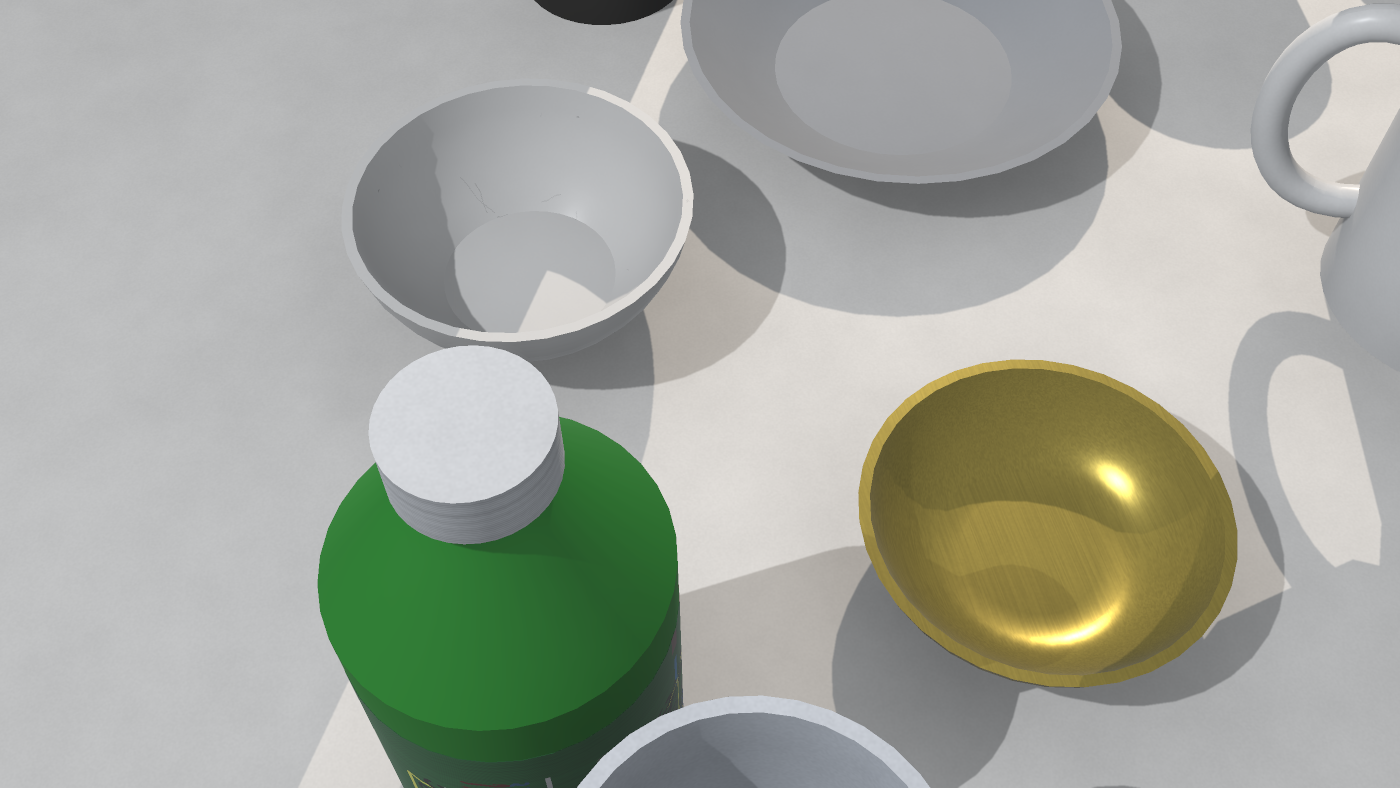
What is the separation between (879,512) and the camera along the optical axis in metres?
0.372

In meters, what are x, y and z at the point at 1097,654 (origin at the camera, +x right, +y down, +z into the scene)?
(0.099, 0.065, 0.359)

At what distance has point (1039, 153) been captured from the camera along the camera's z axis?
0.435m

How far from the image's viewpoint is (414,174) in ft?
1.424

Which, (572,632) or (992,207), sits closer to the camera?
(572,632)

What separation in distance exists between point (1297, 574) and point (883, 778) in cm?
19.2

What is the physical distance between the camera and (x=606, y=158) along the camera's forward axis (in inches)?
17.38

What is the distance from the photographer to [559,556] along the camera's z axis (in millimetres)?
241

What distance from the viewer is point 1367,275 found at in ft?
1.349

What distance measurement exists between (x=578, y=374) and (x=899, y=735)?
0.139 m

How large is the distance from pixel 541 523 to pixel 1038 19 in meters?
0.324

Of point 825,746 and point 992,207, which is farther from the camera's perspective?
point 992,207

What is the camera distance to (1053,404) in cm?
39.4

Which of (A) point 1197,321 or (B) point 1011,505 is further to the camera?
(A) point 1197,321

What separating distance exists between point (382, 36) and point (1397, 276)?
33.4cm

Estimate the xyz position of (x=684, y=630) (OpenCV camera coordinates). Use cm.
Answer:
(-0.4, 6.1, 37.4)

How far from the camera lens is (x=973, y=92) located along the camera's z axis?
480mm
